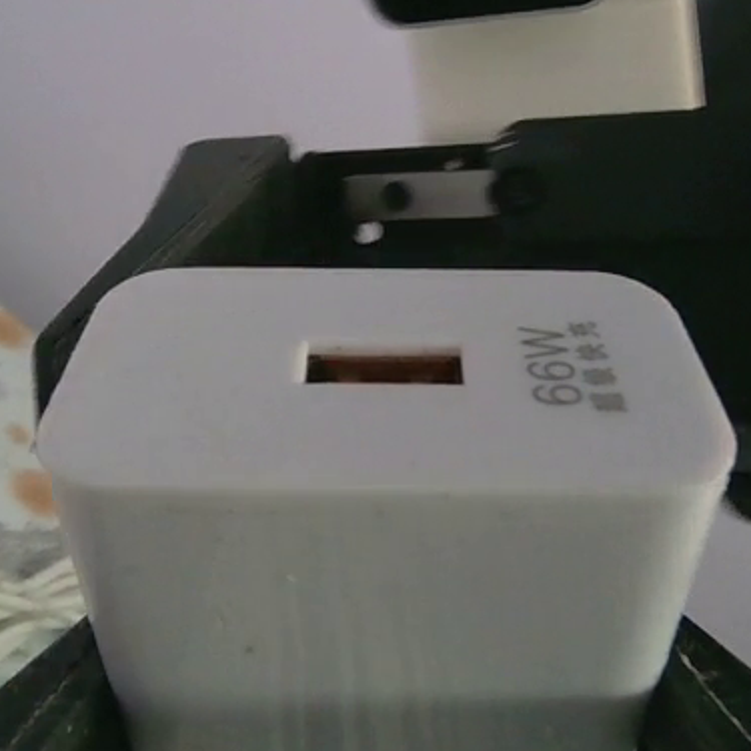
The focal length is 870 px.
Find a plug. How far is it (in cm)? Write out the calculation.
Position in the image: (389, 465)
Endpoints: (71, 544), (701, 544)
Size in the image = 701 − 71 = 630 px
Physical size ≈ 4.6 cm
Distance = focal length × physical size / size in the image = 870 × 4.6 / 630 = 6.4 cm
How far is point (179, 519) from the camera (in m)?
0.061
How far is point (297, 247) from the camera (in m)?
0.144
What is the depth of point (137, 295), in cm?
7.4
